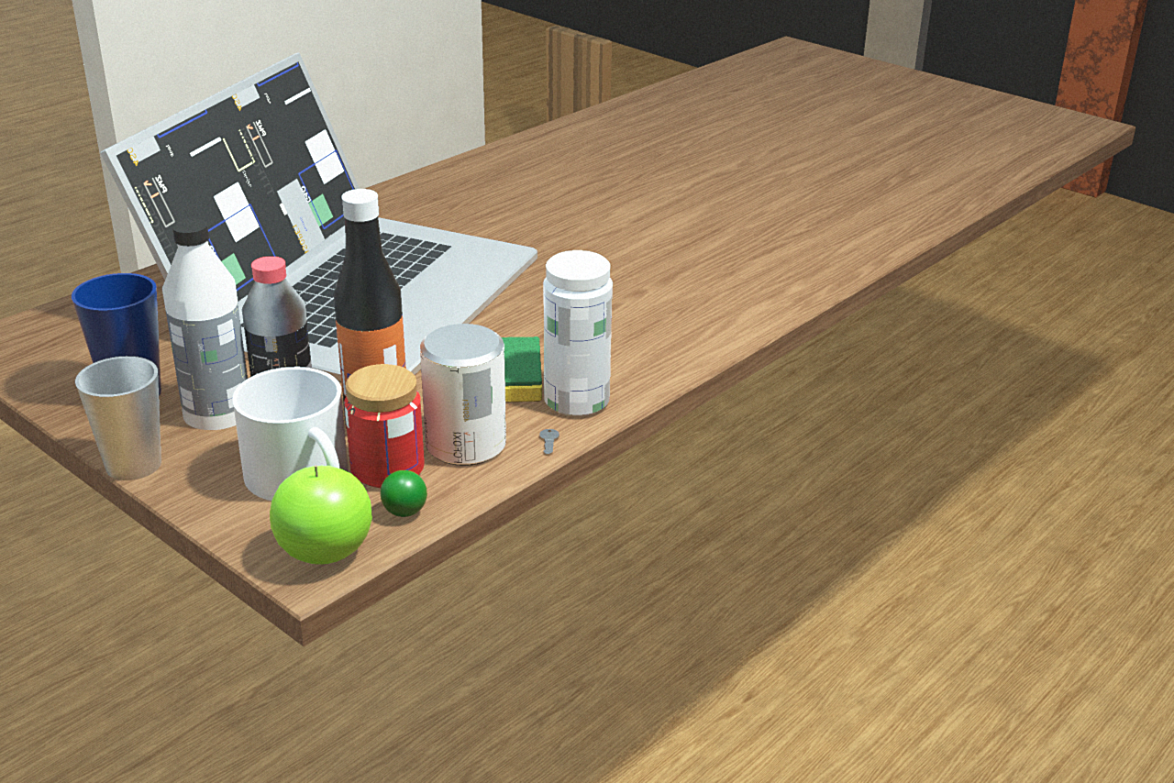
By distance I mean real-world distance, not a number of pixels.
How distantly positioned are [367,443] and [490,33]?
13.634 feet

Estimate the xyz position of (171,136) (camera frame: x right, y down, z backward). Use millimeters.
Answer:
(-427, -262, -1430)

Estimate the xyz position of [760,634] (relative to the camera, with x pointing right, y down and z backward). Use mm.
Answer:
(286, 401, -2292)

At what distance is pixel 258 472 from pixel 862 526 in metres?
1.576

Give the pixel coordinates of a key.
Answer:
(548,440)

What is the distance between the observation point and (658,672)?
2.213 meters

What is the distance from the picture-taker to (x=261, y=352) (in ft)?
4.221

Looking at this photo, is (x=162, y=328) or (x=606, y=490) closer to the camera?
(x=162, y=328)

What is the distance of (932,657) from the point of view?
224.9cm

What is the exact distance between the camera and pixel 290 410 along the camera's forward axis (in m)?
1.260

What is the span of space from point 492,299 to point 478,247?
0.387 ft

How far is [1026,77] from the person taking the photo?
394.5 cm

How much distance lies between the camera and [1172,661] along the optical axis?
2.249 meters

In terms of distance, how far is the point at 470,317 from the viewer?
148.3 centimetres

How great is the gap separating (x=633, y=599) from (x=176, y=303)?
4.228 feet

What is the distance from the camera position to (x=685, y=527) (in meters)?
2.542

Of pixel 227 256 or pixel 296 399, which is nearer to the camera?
pixel 296 399

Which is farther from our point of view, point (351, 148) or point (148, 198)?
point (351, 148)

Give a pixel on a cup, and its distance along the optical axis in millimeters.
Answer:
(119,323), 1277 millimeters
